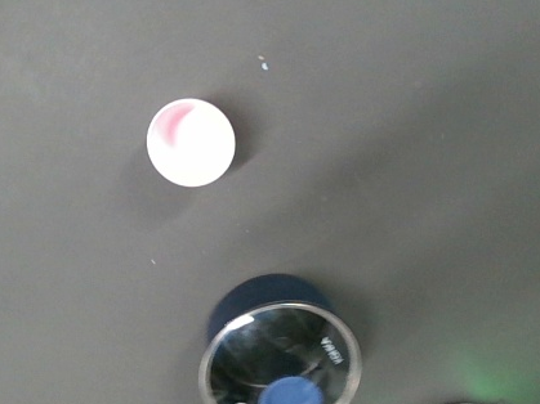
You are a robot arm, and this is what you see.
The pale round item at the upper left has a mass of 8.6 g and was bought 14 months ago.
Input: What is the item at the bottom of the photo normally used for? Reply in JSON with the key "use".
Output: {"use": "cooking food"}
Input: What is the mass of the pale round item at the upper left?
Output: Its mass is 8.6 g.
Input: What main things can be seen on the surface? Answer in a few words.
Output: A pinkish-white cup and a dark blue lidded pot
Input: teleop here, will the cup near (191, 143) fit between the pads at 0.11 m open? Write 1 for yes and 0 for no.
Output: 1
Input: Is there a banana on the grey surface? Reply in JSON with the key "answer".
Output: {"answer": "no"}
